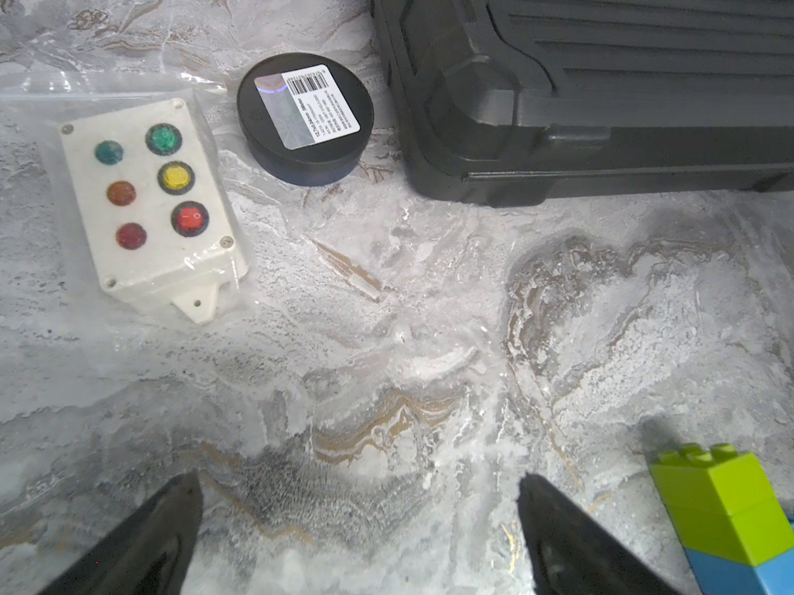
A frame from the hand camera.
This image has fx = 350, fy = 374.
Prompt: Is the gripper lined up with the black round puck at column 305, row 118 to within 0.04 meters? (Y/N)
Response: N.

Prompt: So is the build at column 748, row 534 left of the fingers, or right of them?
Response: Right, judging by the image.

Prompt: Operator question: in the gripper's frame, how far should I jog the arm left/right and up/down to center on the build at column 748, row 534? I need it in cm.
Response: Go 17.6 centimeters to the right and 7.4 centimeters down.

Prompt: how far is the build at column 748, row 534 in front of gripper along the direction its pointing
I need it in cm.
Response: About 3.5 centimeters.

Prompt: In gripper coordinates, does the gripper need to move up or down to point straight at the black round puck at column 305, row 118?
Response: You'd move up.

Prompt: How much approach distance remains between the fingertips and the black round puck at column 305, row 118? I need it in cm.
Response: Estimated 17.2 centimeters.

